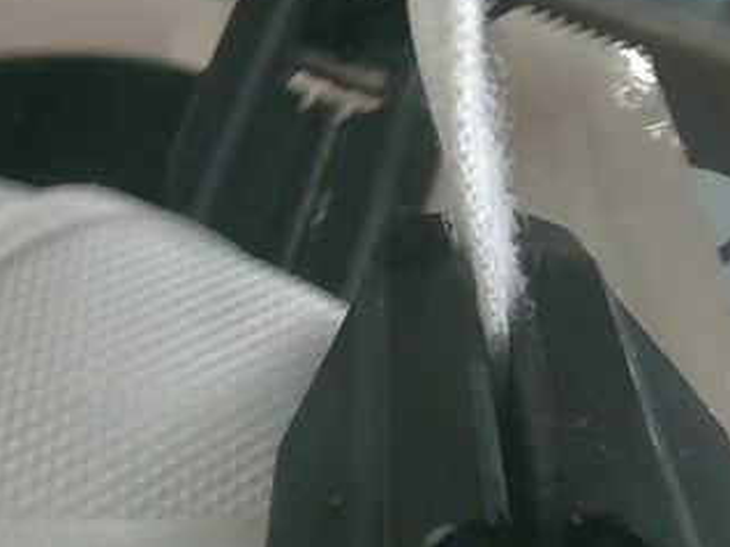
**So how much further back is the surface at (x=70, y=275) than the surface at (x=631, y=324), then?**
21 mm

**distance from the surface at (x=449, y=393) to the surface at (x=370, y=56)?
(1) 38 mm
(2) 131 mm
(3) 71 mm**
(3)

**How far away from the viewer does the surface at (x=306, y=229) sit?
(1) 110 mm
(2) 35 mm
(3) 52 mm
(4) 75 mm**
(1)

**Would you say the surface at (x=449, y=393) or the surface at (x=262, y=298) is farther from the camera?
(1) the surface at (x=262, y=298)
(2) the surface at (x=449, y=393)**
(1)

